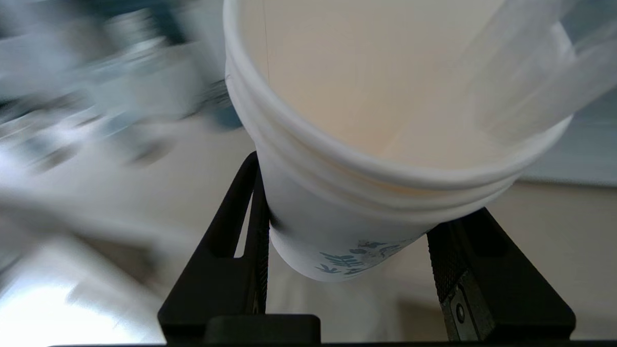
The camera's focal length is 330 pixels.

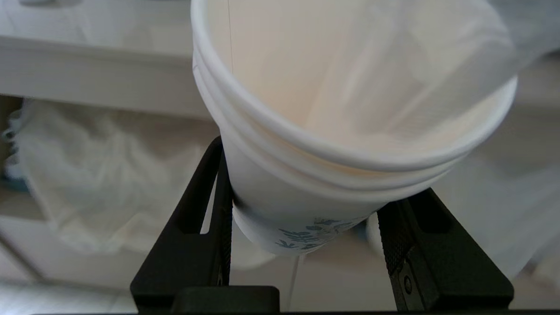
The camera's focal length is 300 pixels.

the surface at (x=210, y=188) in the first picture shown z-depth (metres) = 0.568
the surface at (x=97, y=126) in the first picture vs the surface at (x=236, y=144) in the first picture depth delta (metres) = 0.202
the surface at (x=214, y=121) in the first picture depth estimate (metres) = 0.715
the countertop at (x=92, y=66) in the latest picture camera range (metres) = 0.427
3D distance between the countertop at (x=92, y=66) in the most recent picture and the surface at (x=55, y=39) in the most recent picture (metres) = 0.054
